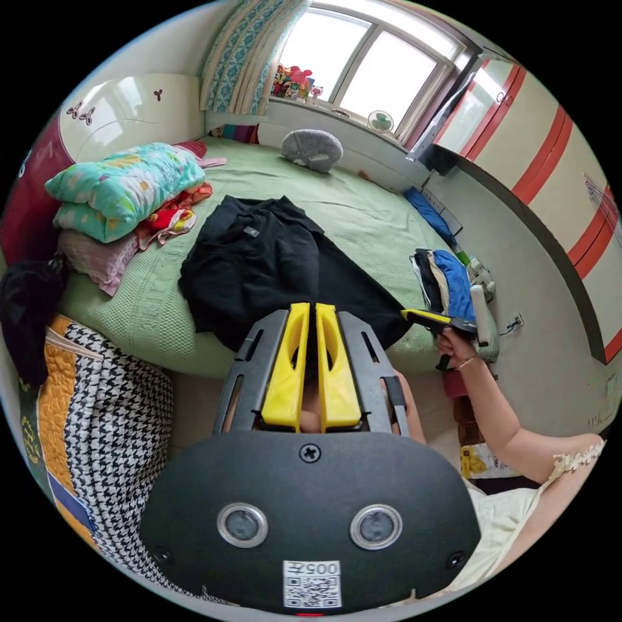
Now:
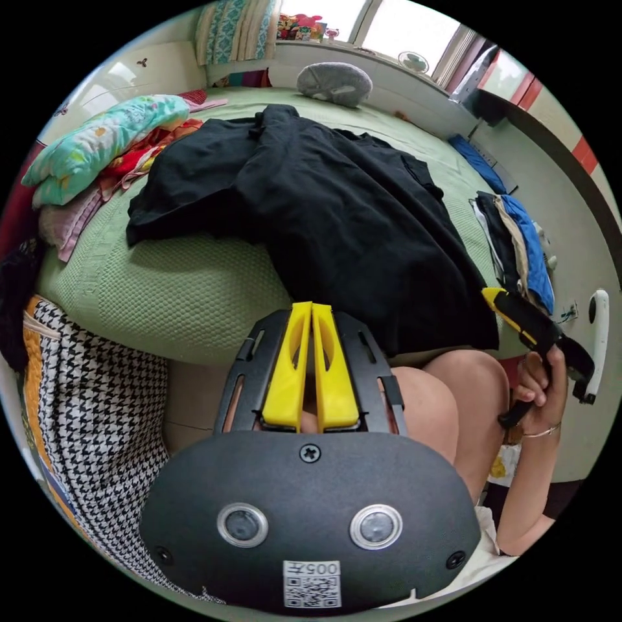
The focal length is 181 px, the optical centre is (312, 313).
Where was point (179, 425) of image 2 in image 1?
[183, 448]
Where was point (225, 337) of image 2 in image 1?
hidden
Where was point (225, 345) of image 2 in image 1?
hidden
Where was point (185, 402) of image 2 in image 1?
[189, 427]
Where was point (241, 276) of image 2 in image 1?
hidden
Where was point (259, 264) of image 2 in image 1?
hidden
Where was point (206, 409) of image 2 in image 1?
[209, 432]
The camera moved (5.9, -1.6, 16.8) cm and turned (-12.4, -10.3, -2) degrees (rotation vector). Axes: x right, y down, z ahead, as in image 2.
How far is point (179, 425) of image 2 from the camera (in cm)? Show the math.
Match in image 1: (183, 448)
Lens distortion: too large to triangulate
Depth by eye ≈ 42.8 cm
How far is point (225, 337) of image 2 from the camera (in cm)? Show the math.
Match in image 1: hidden, so can't triangulate
Depth by eye ≈ 18.2 cm
